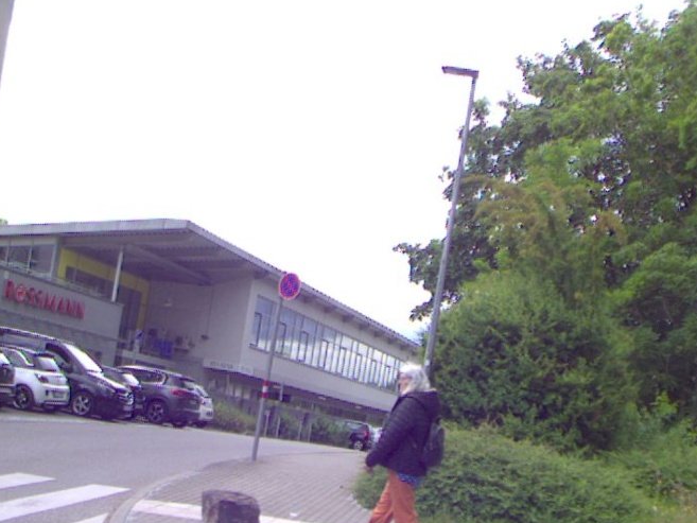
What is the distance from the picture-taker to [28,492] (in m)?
10.6

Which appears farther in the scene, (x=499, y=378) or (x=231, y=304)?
(x=231, y=304)

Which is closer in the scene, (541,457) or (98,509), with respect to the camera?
(98,509)

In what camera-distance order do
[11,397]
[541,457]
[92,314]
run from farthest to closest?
[92,314]
[11,397]
[541,457]

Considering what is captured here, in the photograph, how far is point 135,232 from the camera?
44431 mm

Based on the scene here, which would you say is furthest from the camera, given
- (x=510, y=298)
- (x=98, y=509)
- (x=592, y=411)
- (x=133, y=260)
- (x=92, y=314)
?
(x=133, y=260)

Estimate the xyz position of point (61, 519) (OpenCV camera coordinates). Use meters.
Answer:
(-2.61, 2.25, 9.14)

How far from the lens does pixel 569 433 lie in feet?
50.6

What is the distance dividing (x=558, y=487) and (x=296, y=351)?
47.0 meters

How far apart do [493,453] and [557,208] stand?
6969 millimetres

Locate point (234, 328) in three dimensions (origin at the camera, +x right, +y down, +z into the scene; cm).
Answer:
(-567, 323, 5162)

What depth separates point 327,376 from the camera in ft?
209

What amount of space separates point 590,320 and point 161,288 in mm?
39199

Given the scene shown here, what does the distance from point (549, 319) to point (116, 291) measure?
31.2m

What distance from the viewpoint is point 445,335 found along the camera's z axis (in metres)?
17.0

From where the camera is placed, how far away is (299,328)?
59309 millimetres

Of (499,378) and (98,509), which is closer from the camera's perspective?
(98,509)

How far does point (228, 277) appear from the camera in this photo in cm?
5225

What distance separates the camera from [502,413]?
15.8m

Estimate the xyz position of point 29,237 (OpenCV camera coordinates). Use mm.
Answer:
(-14157, -1029, 45799)

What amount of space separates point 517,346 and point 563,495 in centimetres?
362

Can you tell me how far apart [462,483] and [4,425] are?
10300 mm

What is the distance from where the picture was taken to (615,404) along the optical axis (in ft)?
54.2
